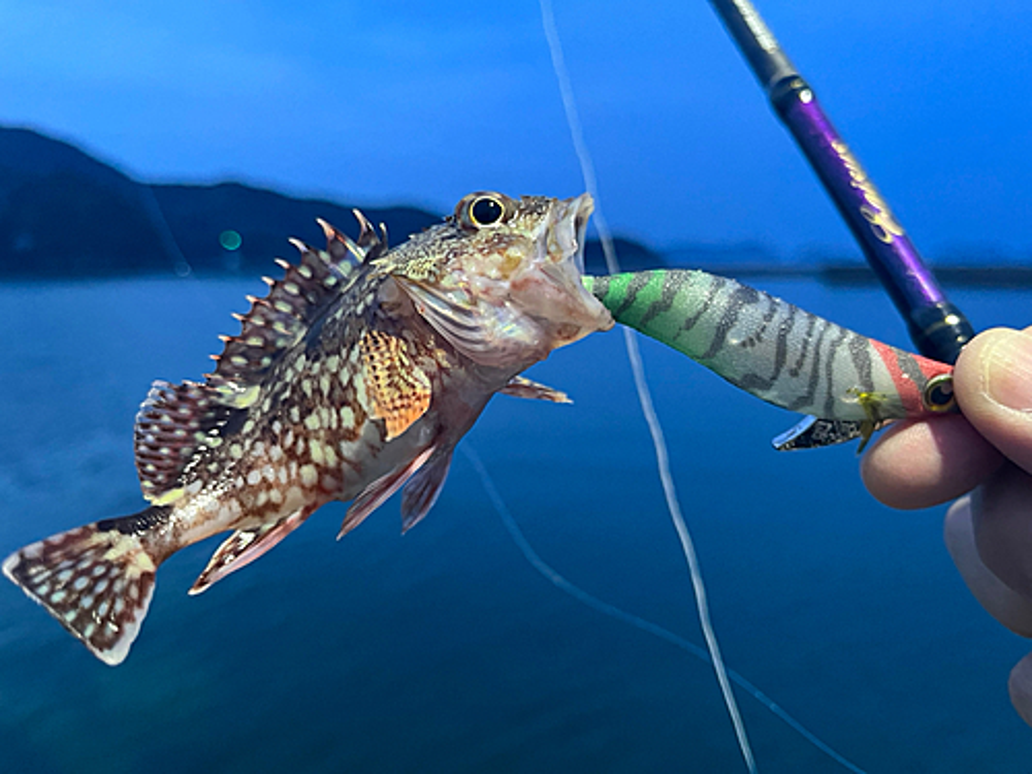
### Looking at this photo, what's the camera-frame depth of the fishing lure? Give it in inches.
5.2 inches

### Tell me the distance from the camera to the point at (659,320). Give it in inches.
5.2 inches

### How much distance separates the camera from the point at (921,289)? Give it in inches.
5.8 inches

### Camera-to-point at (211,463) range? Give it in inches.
6.2 inches

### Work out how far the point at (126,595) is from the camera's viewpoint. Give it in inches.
5.7 inches

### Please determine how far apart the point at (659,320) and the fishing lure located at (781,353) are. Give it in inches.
1.0 inches

